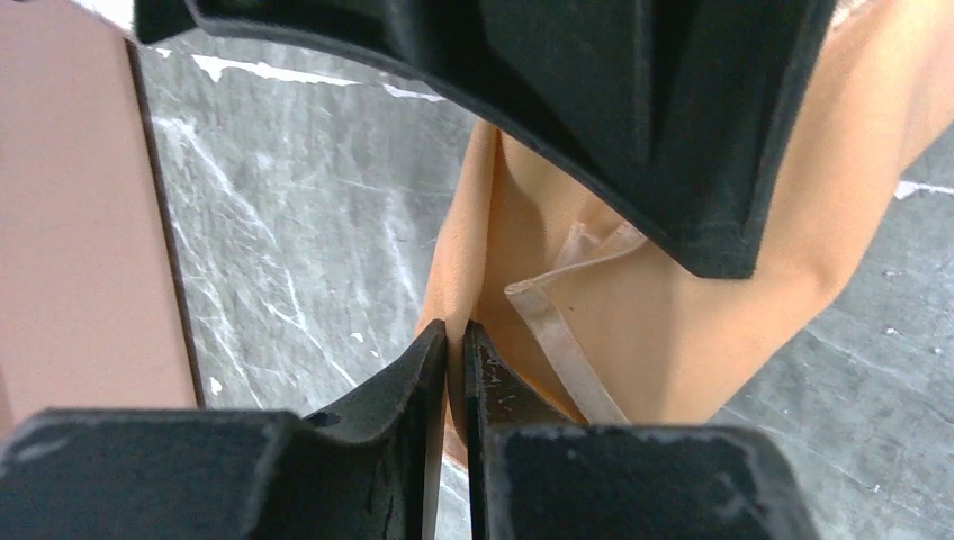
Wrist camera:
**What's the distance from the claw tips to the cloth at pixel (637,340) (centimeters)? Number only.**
5.3

